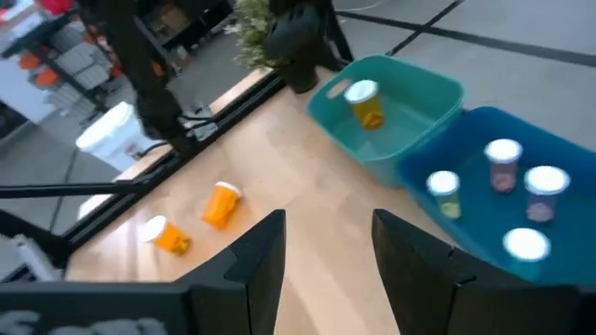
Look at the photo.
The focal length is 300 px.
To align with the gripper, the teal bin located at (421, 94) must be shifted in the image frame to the left.
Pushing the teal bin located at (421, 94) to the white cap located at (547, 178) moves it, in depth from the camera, closer
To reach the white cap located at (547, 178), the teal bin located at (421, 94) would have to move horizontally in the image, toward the right.
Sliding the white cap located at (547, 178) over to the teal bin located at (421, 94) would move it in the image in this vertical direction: up.
